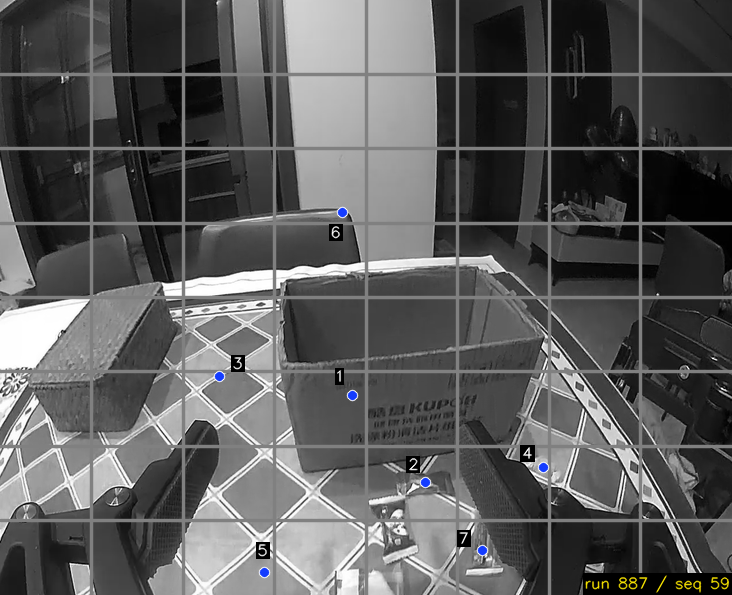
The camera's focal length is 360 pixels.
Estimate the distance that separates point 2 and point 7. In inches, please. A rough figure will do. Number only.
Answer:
4
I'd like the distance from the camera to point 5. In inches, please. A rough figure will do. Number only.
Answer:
9
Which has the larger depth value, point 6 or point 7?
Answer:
point 6
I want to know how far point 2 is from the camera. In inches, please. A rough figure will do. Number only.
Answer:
12
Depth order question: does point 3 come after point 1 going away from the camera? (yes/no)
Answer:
Yes
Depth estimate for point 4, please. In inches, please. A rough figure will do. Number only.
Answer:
13
